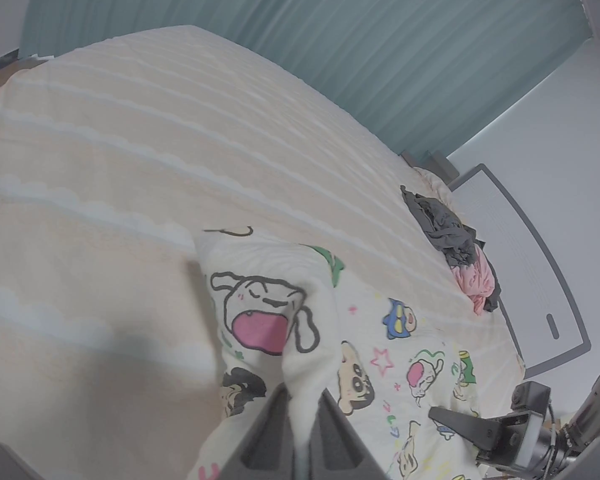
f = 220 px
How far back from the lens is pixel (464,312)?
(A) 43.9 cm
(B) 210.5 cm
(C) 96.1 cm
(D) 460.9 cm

A

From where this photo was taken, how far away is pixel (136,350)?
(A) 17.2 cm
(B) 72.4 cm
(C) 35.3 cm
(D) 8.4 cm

D

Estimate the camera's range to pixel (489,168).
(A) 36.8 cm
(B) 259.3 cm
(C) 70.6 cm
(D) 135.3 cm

D

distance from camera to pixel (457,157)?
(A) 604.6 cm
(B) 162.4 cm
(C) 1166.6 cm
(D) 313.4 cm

B

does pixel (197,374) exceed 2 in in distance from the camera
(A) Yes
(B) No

A

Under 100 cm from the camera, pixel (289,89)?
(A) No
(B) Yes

B

